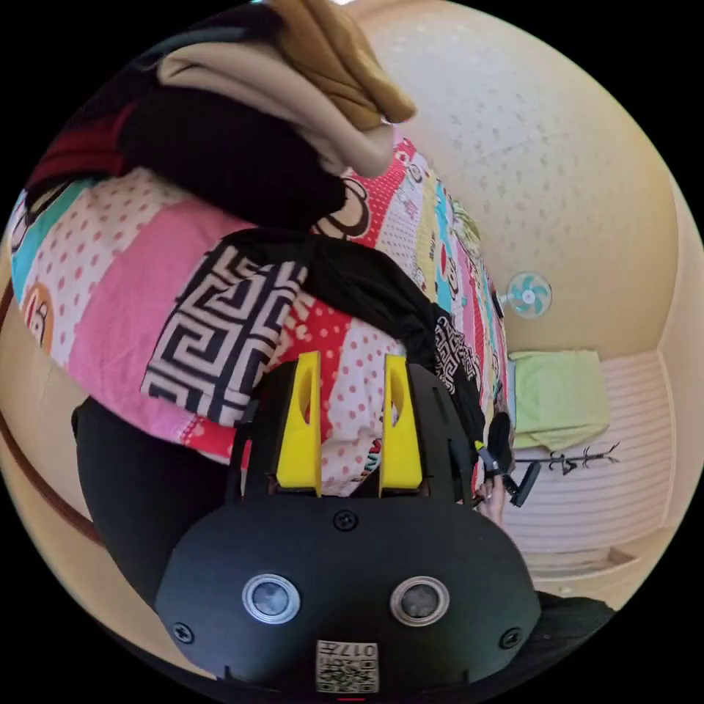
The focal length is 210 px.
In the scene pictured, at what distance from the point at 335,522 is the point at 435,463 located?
4.0cm

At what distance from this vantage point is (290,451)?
7.0cm

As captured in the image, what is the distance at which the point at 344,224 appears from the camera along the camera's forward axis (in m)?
0.256

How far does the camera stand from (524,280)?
1.138 m

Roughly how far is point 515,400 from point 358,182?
235.3 centimetres

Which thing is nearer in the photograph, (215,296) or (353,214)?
(215,296)

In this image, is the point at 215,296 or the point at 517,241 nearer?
the point at 215,296

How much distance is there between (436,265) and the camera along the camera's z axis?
0.505 metres

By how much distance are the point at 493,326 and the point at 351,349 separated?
3.998ft

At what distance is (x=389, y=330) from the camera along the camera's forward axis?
266 millimetres

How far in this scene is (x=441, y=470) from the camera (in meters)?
0.064

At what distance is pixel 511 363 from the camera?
1982 mm

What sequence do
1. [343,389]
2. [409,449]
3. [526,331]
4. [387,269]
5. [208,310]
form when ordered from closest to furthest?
[409,449], [208,310], [343,389], [387,269], [526,331]

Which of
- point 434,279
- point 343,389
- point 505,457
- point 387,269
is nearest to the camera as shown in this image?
point 343,389

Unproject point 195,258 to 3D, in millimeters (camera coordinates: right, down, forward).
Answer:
(-122, -77, 118)

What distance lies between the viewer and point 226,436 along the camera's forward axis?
119 millimetres

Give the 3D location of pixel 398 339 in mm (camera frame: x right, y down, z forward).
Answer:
(61, -28, 290)

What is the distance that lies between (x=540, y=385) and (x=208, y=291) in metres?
2.569

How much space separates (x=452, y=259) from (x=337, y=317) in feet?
2.168

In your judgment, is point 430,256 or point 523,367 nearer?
point 430,256

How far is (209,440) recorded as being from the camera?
0.112 m

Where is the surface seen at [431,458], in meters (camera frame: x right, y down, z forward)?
(0.028, 0.036, 0.068)

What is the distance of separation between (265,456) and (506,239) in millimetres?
1799
